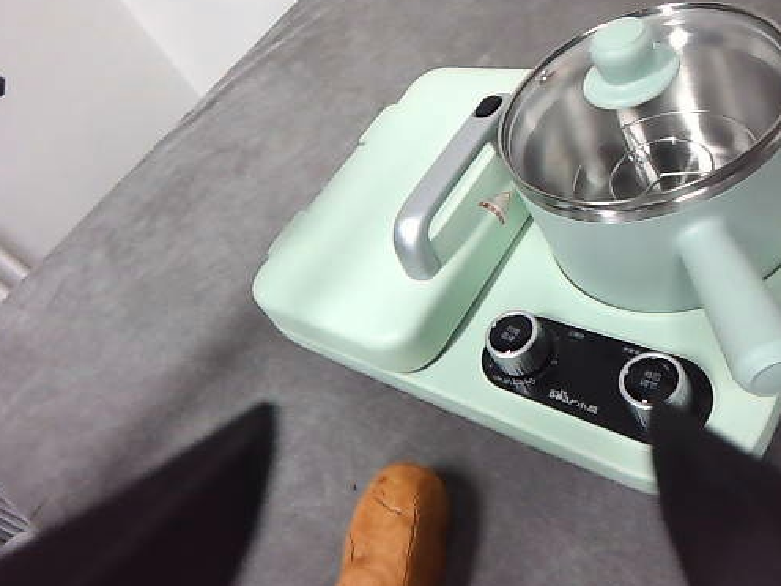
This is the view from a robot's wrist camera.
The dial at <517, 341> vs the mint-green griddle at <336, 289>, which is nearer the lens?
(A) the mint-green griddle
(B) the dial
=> B
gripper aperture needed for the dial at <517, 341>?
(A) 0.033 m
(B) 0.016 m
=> A
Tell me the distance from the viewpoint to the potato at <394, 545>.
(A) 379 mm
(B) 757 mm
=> A
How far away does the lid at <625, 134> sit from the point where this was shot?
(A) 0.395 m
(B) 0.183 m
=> A
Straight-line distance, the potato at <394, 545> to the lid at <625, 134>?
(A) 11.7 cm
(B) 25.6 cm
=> B
